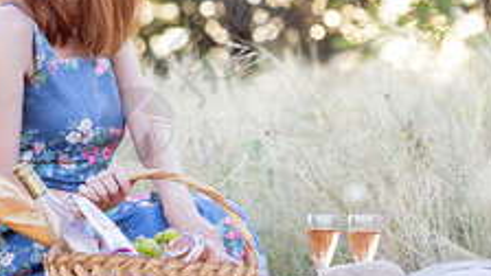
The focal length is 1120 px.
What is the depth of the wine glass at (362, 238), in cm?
337.7
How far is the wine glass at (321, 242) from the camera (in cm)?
336.0
